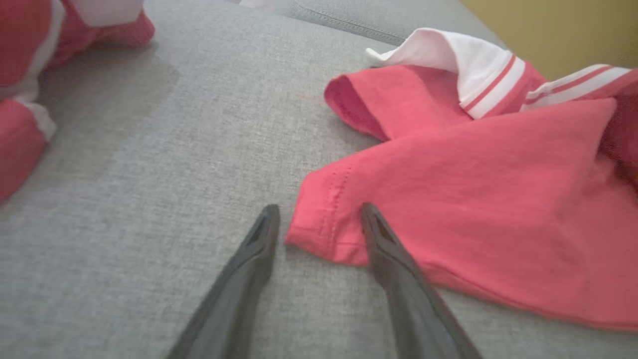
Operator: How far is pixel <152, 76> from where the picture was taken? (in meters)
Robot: approx. 0.132m
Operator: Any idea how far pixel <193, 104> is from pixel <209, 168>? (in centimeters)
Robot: approx. 4.4cm
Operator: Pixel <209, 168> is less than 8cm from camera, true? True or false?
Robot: false
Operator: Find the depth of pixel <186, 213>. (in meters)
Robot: approx. 0.091m
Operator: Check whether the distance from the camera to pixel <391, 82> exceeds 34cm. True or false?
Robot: false
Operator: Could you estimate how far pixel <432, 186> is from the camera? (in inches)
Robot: approx. 4.1in
